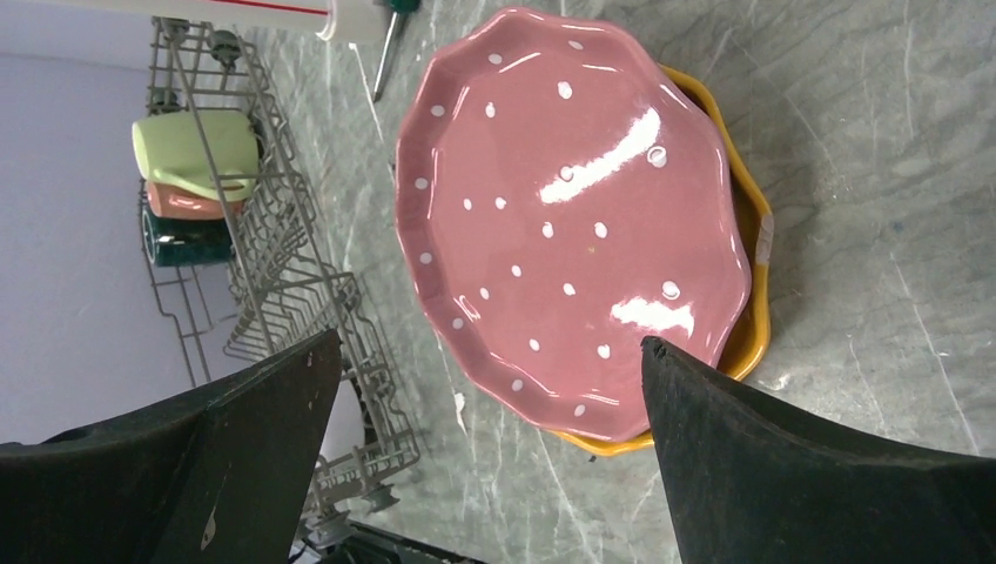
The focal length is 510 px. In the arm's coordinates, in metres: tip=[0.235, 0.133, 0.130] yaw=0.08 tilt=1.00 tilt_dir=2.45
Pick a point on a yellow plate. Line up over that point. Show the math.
Yellow plate: at (748, 340)
Going straight down, the gripper lands at: (661, 289)
Offset right in the picture ≈ 0.036 m
Offset up in the picture ≈ -0.014 m
Picture right, in the arm's axes = (cos(yaw), sin(yaw)) = (cos(0.08), sin(0.08)) = (0.997, 0.080)
Picture up, in the arm's axes = (-sin(yaw), cos(yaw)) = (-0.080, 0.997)
Move = offset right × picture right + offset up × picture up = 0.036 × (0.997, 0.080) + (-0.014) × (-0.080, 0.997) = (0.037, -0.011) m
New position = tip + move = (0.235, 0.133) + (0.037, -0.011) = (0.272, 0.122) m
Distance to move = √(0.037² + (-0.011)²) = 0.039 m
Lined up before the move (within 0.02 m)? 0.039 ≥ 0.02, so no
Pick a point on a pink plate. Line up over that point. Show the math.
Pink plate: at (565, 170)
Going straight down, the gripper lands at: (661, 289)
Offset right in the picture ≈ -0.045 m
Offset up in the picture ≈ 0.047 m
Picture right, in the arm's axes = (cos(yaw), sin(yaw)) = (cos(0.08), sin(0.08)) = (0.997, 0.080)
Picture up, in the arm's axes = (-sin(yaw), cos(yaw)) = (-0.080, 0.997)
Move = offset right × picture right + offset up × picture up = -0.045 × (0.997, 0.080) + 0.047 × (-0.080, 0.997) = (-0.049, 0.043) m
New position = tip + move = (0.235, 0.133) + (-0.049, 0.043) = (0.186, 0.176) m
Distance to move = √((-0.049)² + 0.043²) = 0.065 m
Lined up before the move (within 0.02 m)? 0.065 ≥ 0.02, so no
